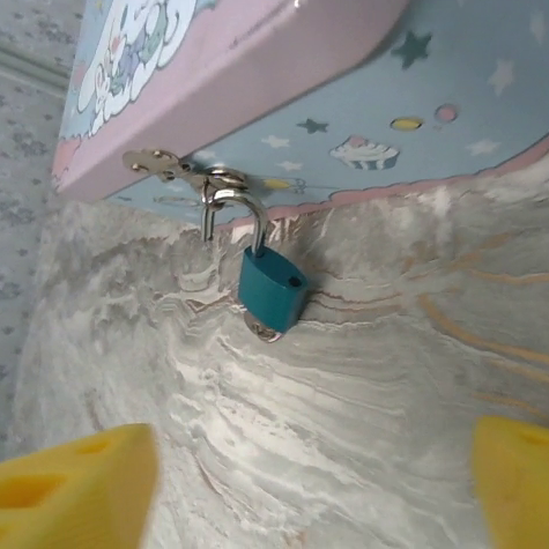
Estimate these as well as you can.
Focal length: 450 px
quick one: does the padlock near (273,286) move right or left to get to the hasp near (175,165)?
A. left
B. right
A.
On the screen, which way vertically is the padlock near (273,286) from the hasp near (175,165)? Up or down?
A. up
B. down
B.
